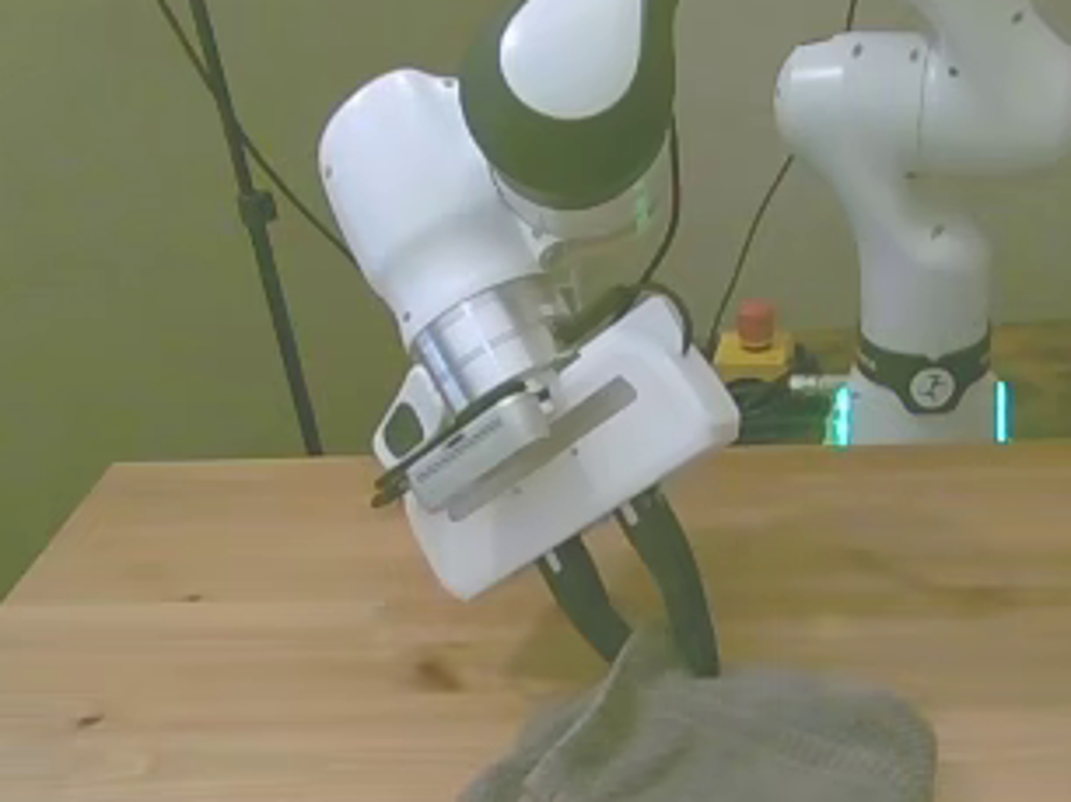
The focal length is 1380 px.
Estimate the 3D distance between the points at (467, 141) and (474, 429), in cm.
14.8
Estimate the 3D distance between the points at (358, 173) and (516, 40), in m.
0.125
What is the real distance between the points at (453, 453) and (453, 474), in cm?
1.8
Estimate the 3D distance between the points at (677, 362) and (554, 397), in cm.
7.1
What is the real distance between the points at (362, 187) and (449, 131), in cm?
5.5
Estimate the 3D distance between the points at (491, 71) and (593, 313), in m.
0.128
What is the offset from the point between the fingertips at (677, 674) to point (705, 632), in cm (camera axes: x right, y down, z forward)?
1.5, -2.3, -1.3
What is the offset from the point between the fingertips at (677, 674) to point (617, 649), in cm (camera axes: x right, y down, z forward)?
-3.2, -1.3, 0.2
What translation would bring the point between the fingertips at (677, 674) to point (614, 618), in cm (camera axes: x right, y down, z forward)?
-3.4, -2.9, 1.1
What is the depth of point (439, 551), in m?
0.756
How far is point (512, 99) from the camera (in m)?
0.611
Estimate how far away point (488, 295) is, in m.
0.688
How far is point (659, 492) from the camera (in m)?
0.710
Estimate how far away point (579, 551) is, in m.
0.741
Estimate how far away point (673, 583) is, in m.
0.702
